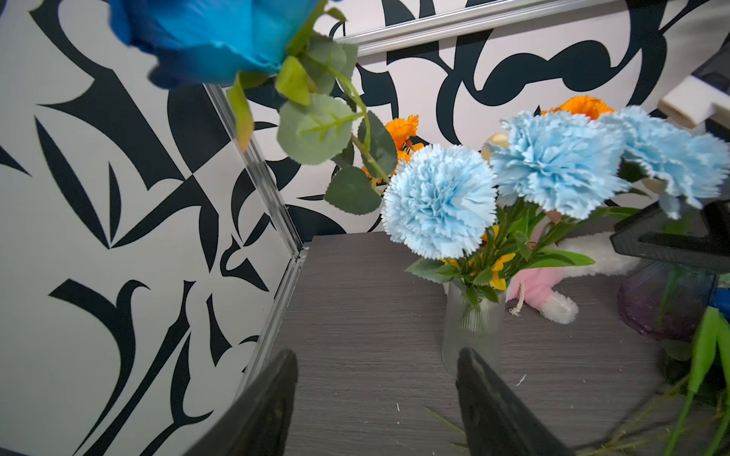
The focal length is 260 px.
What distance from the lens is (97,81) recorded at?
0.311 meters

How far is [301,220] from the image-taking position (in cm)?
67.7

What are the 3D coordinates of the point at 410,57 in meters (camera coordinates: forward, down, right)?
(0.453, -0.270, 0.069)

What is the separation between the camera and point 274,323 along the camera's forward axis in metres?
0.539

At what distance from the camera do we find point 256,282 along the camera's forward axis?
56.7cm

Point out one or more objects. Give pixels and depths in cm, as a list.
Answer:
- purple vase (664, 304): 35.0 cm

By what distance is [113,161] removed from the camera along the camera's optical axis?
12.69 inches

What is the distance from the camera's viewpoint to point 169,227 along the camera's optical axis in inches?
15.35

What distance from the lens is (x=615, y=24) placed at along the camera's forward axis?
0.410m

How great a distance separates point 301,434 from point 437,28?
615mm

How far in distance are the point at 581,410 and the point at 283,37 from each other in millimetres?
496

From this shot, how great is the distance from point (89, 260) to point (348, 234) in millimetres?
471

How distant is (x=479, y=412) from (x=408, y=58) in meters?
0.496

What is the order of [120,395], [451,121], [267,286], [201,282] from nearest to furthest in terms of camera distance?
[120,395], [201,282], [451,121], [267,286]

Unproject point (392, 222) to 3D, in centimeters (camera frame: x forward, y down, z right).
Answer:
(15.8, 0.2, 1.3)

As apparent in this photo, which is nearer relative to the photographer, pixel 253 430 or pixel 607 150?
pixel 253 430

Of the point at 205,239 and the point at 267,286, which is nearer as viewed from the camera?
the point at 205,239

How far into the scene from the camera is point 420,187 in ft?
0.485
